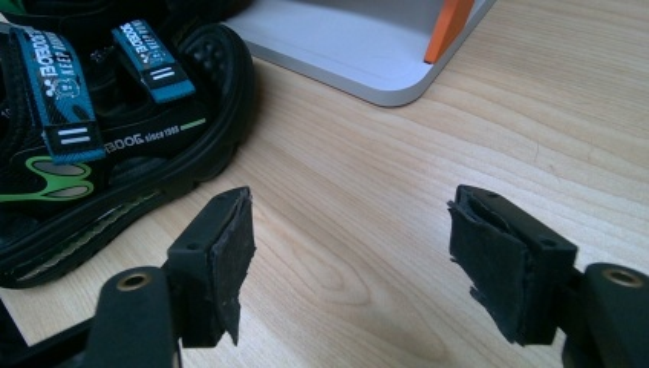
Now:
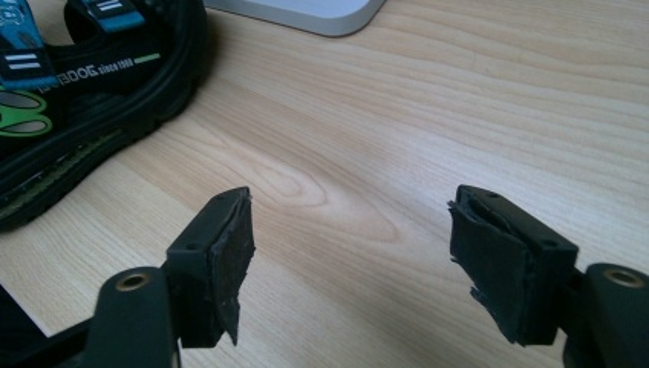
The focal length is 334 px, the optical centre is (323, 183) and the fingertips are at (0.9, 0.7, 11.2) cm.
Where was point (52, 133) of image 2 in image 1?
[92, 196]
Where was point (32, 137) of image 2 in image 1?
[74, 200]
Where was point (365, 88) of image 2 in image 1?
[415, 171]
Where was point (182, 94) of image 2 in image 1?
[224, 158]
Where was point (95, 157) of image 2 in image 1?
[131, 215]
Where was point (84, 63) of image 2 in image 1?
[132, 132]
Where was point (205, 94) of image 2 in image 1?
[246, 155]
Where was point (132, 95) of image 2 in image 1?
[175, 159]
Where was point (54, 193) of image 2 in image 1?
[87, 251]
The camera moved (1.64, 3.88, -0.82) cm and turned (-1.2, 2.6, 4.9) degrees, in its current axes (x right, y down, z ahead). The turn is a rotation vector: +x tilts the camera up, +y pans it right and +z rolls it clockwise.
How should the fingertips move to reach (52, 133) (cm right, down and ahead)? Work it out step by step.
Match in image 1: (92, 196)
Lens distortion: small
Corrected for the turn = (92, 196) rotated by (1.2, -2.6, -4.9) degrees = (71, 210)
Disparity in y = 210 - 133 = 77 px
Pixels from centre = 210 - 183 = 27 px
Depth = (focal length * move down - pixels from centre * move ahead) / disparity = (334 * 3.88 - 27 * (-0.82)) / 77 = (1295.92 - (-22.14)) / 77 = 1318.06 / 77 = 17.1 cm
Right of the camera ~ -14.1 cm
Down from the camera ~ -2.6 cm
Offset = (right, down, depth) - fingertips = (-14.1, -2.6, 17.1) - (0.9, 0.7, 11.2) = (-15.0, -3.3, 5.9) cm
Between the fingers? no
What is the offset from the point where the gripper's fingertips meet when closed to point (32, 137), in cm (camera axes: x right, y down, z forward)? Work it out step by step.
Match in image 1: (74, 200)
Lens distortion: small
Corrected for the turn = (74, 200) rotated by (1.2, -2.6, -4.9) degrees = (52, 216)
Disparity in y = 216 - 137 = 79 px
Pixels from centre = 216 - 183 = 33 px
Depth = (focal length * move down - pixels from centre * move ahead) / disparity = (334 * 3.88 - 33 * (-0.82)) / 79 = (1295.92 - (-27.06)) / 79 = 1322.98 / 79 = 16.7 cm
Right of the camera ~ -14.7 cm
Down from the camera ~ -2.4 cm
Offset = (right, down, depth) - fingertips = (-14.7, -2.4, 16.7) - (0.9, 0.7, 11.2) = (-15.6, -3.1, 5.5) cm
Between the fingers? no
